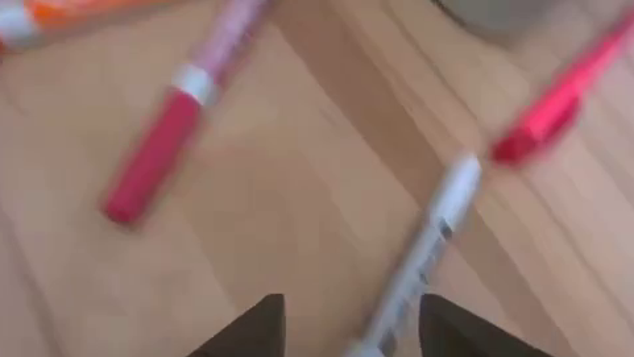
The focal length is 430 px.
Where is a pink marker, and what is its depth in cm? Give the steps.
Location: (201, 78)
Endpoints: (167, 97), (202, 116)
Span in pixels = √((202 - 167)² + (116 - 97)²) = 40 px
Real span ≈ 1.3 cm
Depth = focal length · real span / span in pixels = 430 · 1.3 / 40 = 14.0 cm
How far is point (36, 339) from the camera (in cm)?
12.0
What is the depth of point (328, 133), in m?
0.16
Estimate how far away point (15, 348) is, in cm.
11.8
